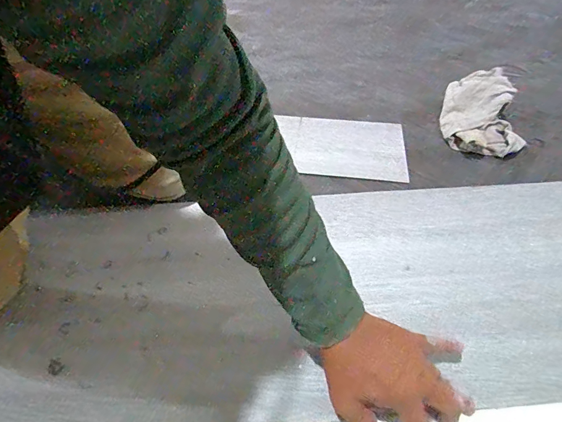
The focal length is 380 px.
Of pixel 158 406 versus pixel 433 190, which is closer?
pixel 158 406

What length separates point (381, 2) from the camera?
1032 millimetres

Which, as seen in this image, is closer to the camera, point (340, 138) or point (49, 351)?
point (49, 351)

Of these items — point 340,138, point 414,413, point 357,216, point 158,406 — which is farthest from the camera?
point 340,138

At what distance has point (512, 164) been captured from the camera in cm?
60.3

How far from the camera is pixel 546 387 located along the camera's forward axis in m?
0.384

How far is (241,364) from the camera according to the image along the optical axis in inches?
15.88

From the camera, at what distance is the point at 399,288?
46.1 centimetres

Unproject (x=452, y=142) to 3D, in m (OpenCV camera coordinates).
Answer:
(0.287, -0.115, 0.630)

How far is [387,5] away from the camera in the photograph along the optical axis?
101.0 centimetres

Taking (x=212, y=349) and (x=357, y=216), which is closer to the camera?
(x=212, y=349)

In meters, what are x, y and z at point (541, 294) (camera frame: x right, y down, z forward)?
(0.318, 0.102, 0.459)

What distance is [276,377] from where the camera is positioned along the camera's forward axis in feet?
1.288

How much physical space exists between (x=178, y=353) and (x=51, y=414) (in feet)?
0.425

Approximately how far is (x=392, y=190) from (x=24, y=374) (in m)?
0.510

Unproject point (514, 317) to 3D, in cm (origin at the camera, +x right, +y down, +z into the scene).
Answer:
(27.2, 12.4, 43.7)

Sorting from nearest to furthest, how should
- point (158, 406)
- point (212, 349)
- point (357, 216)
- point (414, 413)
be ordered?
point (414, 413) < point (158, 406) < point (212, 349) < point (357, 216)

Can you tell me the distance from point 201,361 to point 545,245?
464mm

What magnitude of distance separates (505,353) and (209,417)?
32.0cm

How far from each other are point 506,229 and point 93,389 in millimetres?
542

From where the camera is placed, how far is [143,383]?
0.386m

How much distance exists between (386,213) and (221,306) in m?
0.264

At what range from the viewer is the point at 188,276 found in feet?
1.553
